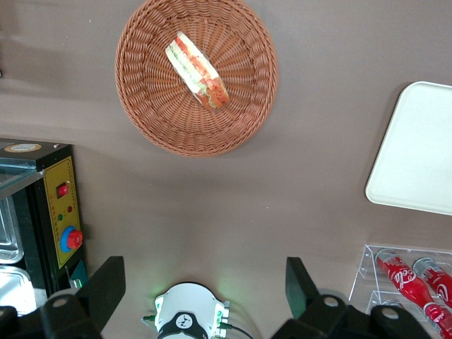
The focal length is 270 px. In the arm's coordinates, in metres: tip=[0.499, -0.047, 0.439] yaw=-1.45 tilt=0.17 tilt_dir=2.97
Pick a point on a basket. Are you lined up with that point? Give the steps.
Basket: at (141, 119)
Where the gripper would land: (230, 132)
Offset right in the picture ≈ -0.171 m
Offset up in the picture ≈ 0.030 m
Picture right, in the arm's axes = (cos(yaw), sin(yaw)) = (cos(-1.45), sin(-1.45)) = (0.121, -0.993)
Picture up, in the arm's axes = (-sin(yaw), cos(yaw)) = (0.993, 0.121)
Move = offset right × picture right + offset up × picture up = -0.171 × (0.121, -0.993) + 0.030 × (0.993, 0.121) = (0.009, 0.173) m
New position = tip + move = (0.499, -0.047) + (0.009, 0.173) = (0.508, 0.126) m
Length of the move = √(0.009² + 0.173²) = 0.173 m
Lined up (within 0.02 m)? 0.173 ≥ 0.02, so no
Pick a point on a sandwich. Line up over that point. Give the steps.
Sandwich: at (197, 70)
Where the gripper would land: (230, 132)
Offset right in the picture ≈ -0.049 m
Offset up in the picture ≈ 0.116 m
Picture right, in the arm's axes = (cos(yaw), sin(yaw)) = (cos(-1.45), sin(-1.45)) = (0.121, -0.993)
Picture up, in the arm's axes = (-sin(yaw), cos(yaw)) = (0.993, 0.121)
Move = offset right × picture right + offset up × picture up = -0.049 × (0.121, -0.993) + 0.116 × (0.993, 0.121) = (0.109, 0.063) m
New position = tip + move = (0.499, -0.047) + (0.109, 0.063) = (0.608, 0.016) m
Length of the move = √(0.109² + 0.063²) = 0.126 m
Lined up before moving (within 0.02 m)? 0.126 ≥ 0.02, so no
